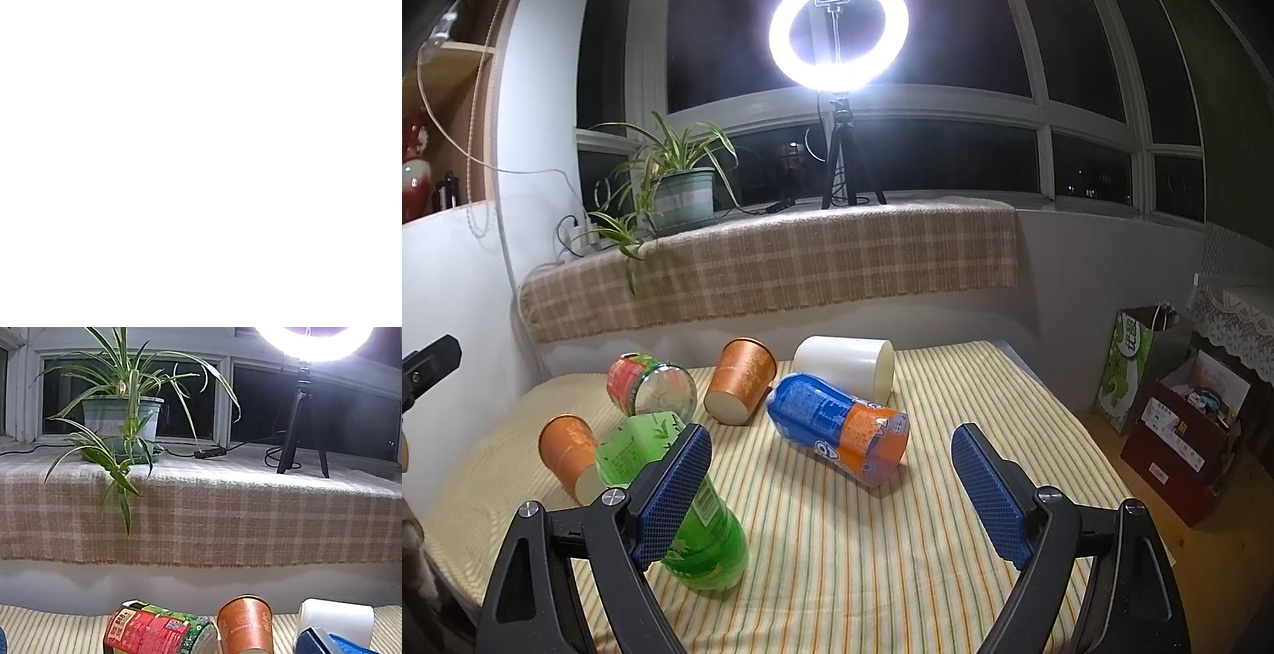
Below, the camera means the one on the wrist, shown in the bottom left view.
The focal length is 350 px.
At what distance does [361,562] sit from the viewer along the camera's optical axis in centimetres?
56.4

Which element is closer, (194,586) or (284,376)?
(194,586)

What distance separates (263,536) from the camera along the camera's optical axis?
1.695ft

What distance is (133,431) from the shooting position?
43.4 centimetres

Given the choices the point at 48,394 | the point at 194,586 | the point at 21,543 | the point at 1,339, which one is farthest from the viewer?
the point at 48,394

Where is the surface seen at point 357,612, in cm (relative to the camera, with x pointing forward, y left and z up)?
(38.2, -19.9, -14.2)

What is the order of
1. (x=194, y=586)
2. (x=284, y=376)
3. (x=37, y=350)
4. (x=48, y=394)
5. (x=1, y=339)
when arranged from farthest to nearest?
(x=284, y=376) > (x=48, y=394) > (x=37, y=350) > (x=1, y=339) > (x=194, y=586)

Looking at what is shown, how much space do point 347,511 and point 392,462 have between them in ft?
3.64

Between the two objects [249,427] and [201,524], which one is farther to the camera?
[249,427]

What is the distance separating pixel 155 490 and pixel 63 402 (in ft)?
2.82

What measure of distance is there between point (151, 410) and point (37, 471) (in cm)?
22.8

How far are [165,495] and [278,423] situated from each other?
93.5cm

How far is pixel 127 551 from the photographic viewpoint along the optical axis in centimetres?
48.6

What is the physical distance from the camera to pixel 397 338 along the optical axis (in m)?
1.33

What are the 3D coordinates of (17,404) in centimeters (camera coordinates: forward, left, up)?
(103.4, 60.4, 30.6)

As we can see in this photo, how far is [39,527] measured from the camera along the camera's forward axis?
45.4 cm

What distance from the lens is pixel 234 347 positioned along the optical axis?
3.865 ft

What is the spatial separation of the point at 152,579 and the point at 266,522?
0.19 meters

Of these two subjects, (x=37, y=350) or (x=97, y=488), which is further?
(x=37, y=350)

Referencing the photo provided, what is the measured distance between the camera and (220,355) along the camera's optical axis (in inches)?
46.43

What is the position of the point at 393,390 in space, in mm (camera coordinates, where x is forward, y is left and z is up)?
(1340, -865, 460)

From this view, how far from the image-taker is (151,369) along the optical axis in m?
1.19

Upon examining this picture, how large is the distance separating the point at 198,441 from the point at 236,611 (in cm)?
92.5
